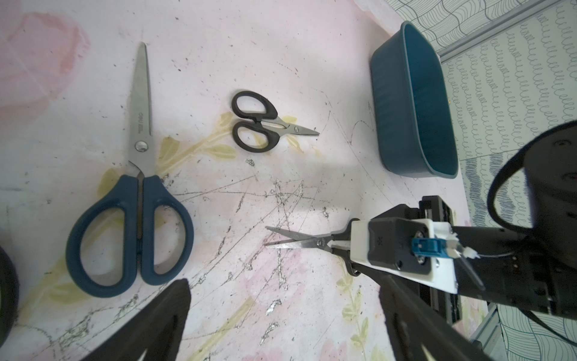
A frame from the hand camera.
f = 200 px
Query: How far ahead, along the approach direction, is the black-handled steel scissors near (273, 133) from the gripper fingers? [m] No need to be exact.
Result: approx. 0.15 metres
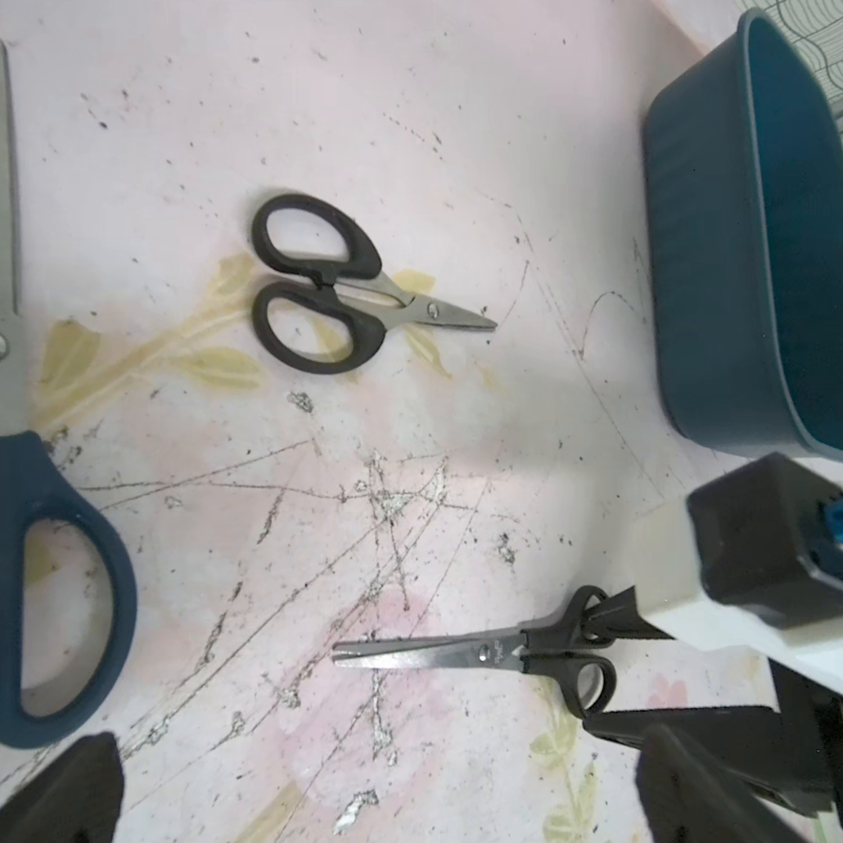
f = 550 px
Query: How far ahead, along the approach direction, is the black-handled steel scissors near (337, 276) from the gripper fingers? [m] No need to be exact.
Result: approx. 0.14 metres
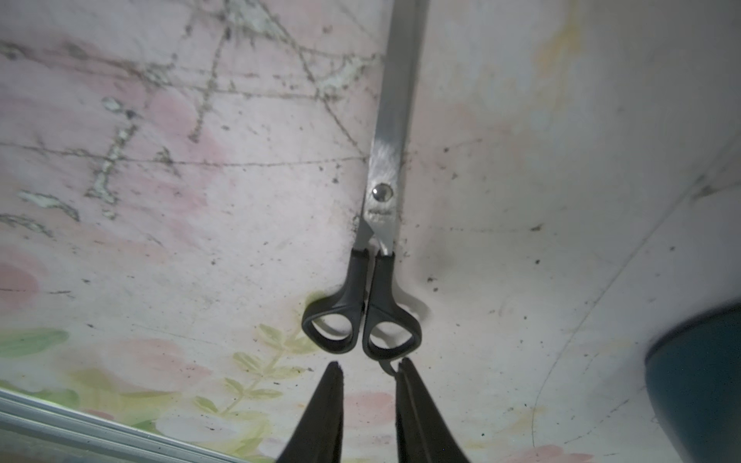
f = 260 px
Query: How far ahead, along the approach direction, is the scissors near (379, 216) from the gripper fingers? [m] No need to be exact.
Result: approx. 0.02 metres
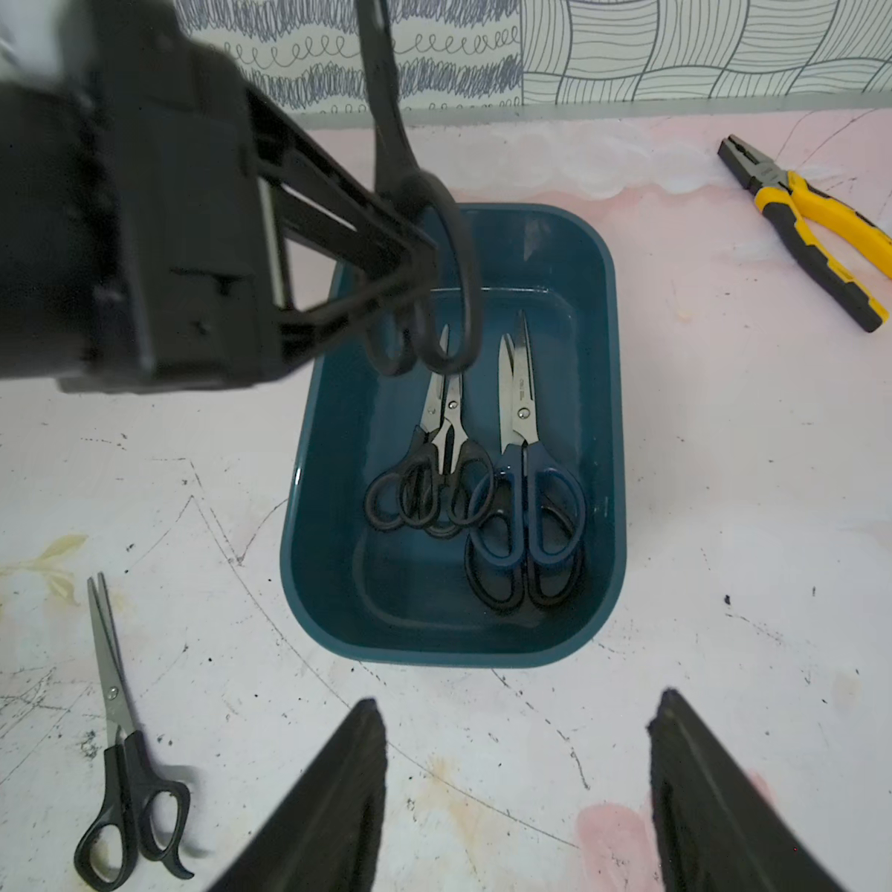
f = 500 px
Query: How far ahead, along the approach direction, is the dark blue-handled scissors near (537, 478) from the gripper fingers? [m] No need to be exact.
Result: approx. 0.18 metres
